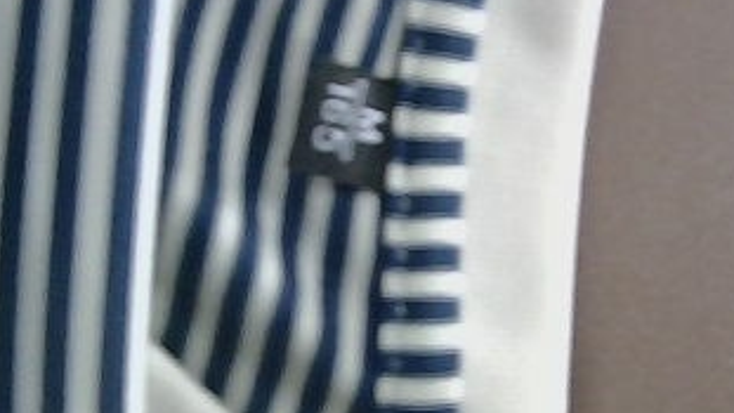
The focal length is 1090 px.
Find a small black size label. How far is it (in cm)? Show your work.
Position in the image: (343, 142)
Edges: (334, 179), (360, 69)
Size in the image = √((360 - 334)² + (179 - 69)²) = 113 px
Actual size ≈ 1.4 cm
Depth = focal length · actual size / size in the image = 1090 · 1.4 / 113 = 13.5 cm
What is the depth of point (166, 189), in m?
0.128
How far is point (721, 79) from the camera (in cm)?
16.5
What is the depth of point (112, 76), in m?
0.120
